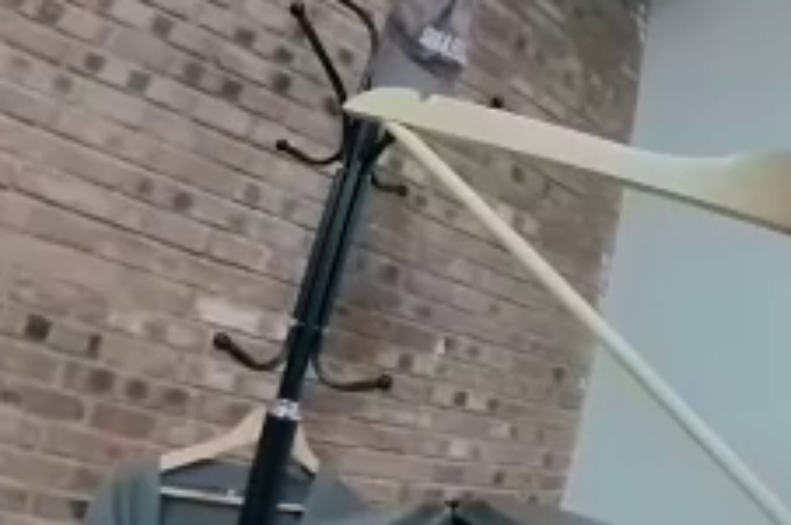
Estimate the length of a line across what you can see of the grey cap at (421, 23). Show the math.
Actual span ≈ 12.7 cm
Opposite edges: (385, 17), (475, 32)
Span in pixels = √((475 − 385)² + (32 − 17)²) = 91 px
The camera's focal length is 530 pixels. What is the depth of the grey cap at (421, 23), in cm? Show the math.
Depth = focal length × actual span / span in pixels = 530 × 12.7 / 91 = 74.0 cm
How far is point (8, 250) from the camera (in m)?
0.748
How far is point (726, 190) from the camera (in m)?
0.244
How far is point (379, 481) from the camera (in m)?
1.113
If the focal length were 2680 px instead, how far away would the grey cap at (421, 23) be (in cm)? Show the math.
Depth = focal length × actual span / span in pixels = 2680 × 12.7 / 91 = 374.0 cm
